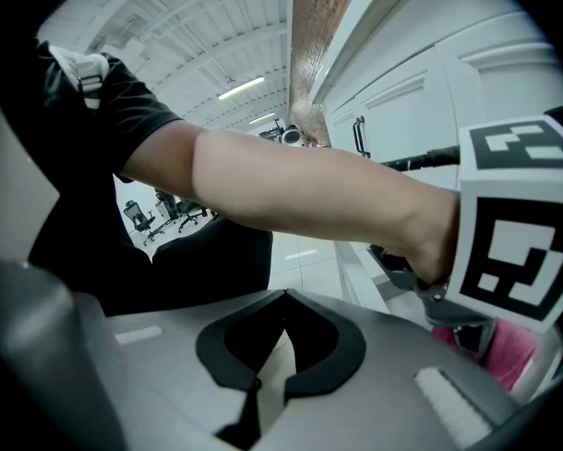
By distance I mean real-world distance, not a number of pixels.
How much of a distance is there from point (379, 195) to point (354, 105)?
43.5 centimetres

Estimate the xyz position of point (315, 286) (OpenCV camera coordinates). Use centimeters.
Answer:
(15.1, 27.5, 59.5)

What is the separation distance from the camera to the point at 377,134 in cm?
26.6

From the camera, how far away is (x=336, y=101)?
1.257 ft

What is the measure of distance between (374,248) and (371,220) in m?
0.070

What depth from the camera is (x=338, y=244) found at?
6.31 inches

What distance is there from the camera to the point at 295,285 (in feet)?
2.103

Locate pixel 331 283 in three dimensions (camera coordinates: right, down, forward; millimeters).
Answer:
(221, 257, 573)

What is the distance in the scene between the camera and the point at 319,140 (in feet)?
7.393

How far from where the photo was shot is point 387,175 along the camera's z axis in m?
0.064

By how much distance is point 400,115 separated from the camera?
0.561ft

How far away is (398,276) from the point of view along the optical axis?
0.103 m

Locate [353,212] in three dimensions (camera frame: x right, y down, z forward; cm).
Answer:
(4.1, -0.8, 7.5)

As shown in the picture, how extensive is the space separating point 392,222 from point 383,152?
1.114 ft

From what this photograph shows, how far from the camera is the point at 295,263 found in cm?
76.7

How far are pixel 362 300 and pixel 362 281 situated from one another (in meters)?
0.019
